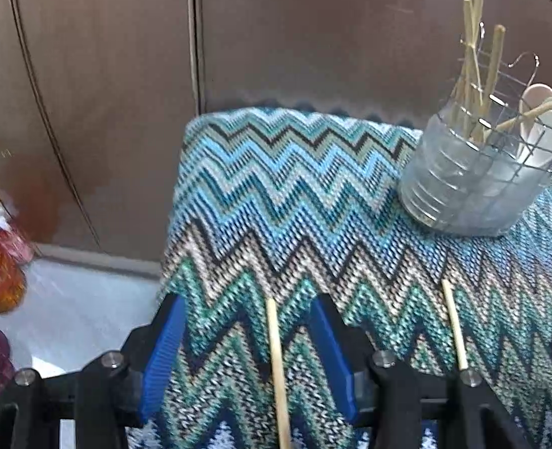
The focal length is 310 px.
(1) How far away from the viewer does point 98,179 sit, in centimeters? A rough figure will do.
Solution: about 46 cm
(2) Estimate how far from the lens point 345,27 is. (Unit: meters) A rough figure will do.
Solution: about 0.28 m
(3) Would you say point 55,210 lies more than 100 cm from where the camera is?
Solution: no
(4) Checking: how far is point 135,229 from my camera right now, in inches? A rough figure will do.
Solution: about 22 in
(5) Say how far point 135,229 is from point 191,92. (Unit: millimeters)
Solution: about 325 mm
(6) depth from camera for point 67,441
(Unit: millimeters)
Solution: about 431 mm
